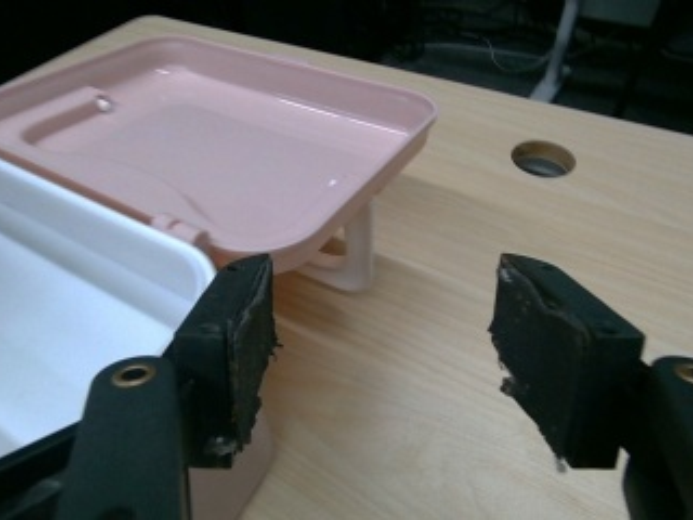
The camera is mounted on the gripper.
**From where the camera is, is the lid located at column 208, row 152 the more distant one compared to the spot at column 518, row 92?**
No.

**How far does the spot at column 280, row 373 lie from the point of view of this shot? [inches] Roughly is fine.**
10 inches.

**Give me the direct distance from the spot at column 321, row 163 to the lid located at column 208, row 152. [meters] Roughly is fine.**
0.06 meters.

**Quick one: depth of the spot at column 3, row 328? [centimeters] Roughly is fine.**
18 centimeters.

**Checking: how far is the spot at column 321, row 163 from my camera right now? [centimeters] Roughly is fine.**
25 centimeters.

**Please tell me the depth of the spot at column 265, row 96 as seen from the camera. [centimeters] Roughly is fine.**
30 centimeters.

